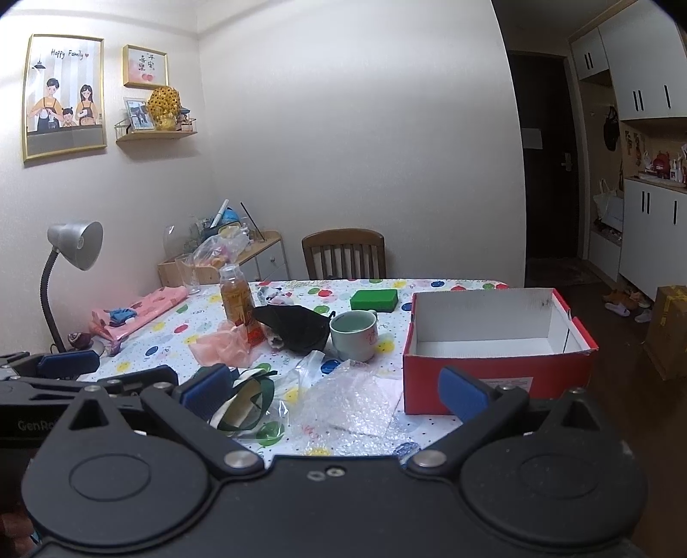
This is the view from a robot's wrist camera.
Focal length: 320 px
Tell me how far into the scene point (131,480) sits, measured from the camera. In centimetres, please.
It's 4.5cm away.
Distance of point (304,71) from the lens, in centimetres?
Depth: 127.5cm.
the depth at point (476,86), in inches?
43.8in or so.
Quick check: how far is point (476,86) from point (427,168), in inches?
I'd say 18.6in.
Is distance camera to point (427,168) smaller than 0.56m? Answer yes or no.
no
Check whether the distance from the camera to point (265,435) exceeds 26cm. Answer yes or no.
yes
